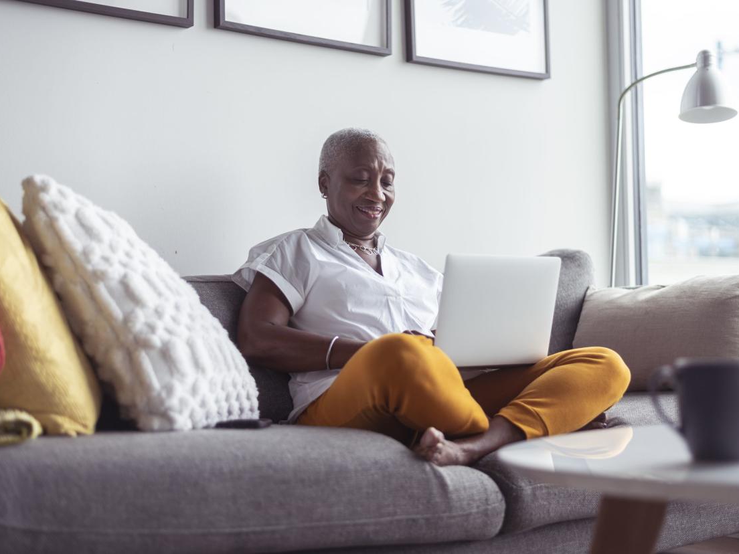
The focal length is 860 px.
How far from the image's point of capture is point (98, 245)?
1.60 meters

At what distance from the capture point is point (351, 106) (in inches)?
107

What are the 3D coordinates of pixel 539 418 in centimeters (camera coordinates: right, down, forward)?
(35, 29, 178)

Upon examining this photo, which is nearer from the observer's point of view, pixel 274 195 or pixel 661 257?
pixel 274 195

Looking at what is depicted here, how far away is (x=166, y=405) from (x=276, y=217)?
1126 mm

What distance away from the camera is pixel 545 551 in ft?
5.65

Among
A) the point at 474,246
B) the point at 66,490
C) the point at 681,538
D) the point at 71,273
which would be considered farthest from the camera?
the point at 474,246

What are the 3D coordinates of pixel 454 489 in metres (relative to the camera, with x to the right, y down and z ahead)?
(0.15, 0.38, 1.53)

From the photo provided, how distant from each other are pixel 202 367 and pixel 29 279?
0.34 meters

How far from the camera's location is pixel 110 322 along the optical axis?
1539 mm

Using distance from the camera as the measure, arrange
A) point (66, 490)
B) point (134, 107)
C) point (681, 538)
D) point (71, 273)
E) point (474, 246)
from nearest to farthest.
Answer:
point (66, 490)
point (71, 273)
point (681, 538)
point (134, 107)
point (474, 246)

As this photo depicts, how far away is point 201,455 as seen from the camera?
1.36 metres

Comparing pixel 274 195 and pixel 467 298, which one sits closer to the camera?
pixel 467 298

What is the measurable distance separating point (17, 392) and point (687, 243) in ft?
8.52

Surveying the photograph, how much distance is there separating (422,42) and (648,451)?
2024 millimetres

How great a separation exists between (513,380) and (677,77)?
1866 mm

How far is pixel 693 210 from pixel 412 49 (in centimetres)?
126

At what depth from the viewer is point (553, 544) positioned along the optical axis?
1732 mm

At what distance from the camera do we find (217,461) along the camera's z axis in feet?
4.46

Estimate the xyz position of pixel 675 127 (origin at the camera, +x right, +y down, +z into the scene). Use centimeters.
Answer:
(118, -58, 332)

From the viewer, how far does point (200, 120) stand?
95.8 inches

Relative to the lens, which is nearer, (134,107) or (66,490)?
(66,490)

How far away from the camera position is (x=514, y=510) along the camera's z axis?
5.30 ft
